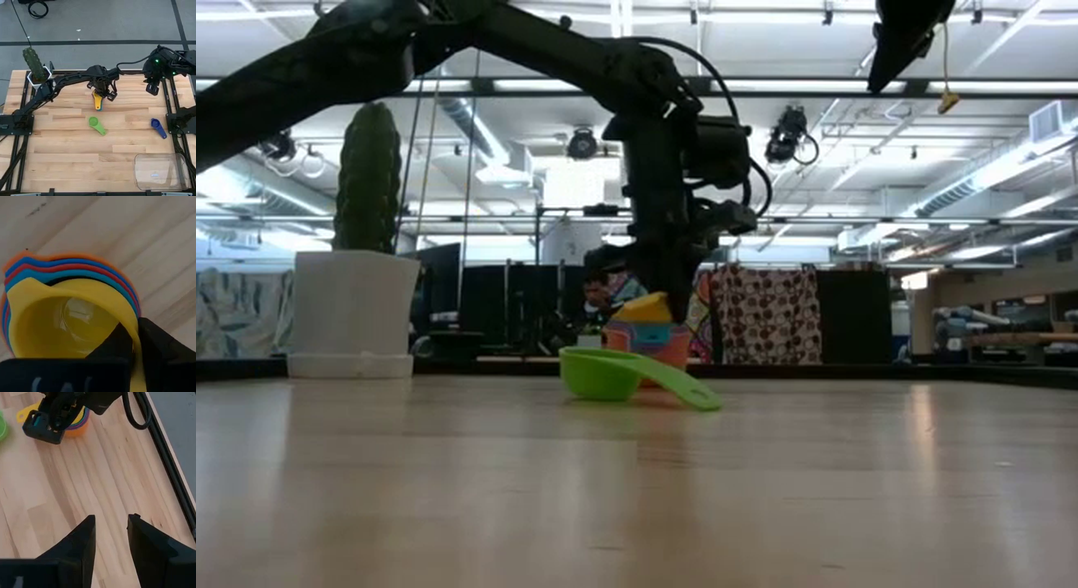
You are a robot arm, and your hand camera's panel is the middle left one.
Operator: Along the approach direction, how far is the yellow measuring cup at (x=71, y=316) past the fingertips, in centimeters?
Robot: Roughly 1.8 centimeters.
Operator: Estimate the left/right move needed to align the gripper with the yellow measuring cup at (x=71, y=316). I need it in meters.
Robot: Should be 0.046 meters to the left.
